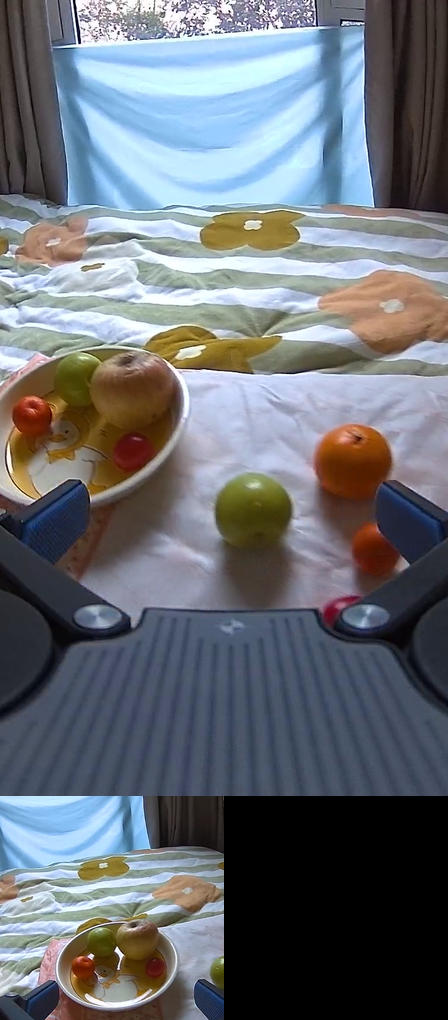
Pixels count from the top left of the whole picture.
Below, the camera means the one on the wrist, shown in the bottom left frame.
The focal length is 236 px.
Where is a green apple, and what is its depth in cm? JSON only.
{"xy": [101, 941], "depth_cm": 39.2}
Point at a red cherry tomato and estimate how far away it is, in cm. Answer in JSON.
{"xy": [155, 967], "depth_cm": 35.8}
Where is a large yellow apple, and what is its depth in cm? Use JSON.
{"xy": [137, 939], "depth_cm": 36.7}
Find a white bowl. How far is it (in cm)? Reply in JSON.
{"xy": [170, 950], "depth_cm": 38.3}
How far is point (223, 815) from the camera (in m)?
1.364
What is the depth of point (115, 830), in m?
1.552
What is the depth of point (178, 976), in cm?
37.3
